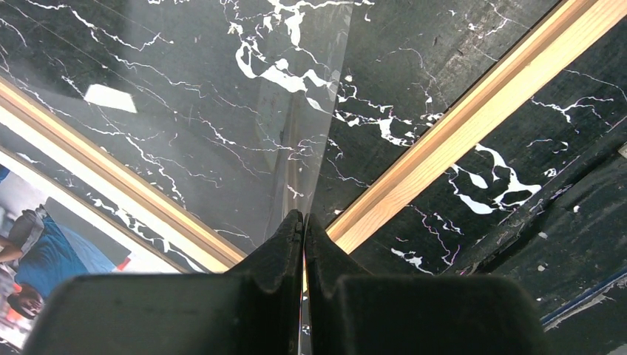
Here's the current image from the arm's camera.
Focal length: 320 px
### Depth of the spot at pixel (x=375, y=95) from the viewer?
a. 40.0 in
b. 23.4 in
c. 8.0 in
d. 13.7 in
c.

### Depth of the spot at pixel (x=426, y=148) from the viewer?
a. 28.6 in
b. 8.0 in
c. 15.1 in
b.

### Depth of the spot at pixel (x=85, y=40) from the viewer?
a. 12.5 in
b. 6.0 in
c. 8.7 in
c.

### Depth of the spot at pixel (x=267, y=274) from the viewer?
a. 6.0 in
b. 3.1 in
b.

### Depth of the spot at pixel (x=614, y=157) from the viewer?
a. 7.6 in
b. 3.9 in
a.

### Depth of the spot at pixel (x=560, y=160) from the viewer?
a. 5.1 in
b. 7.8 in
b.

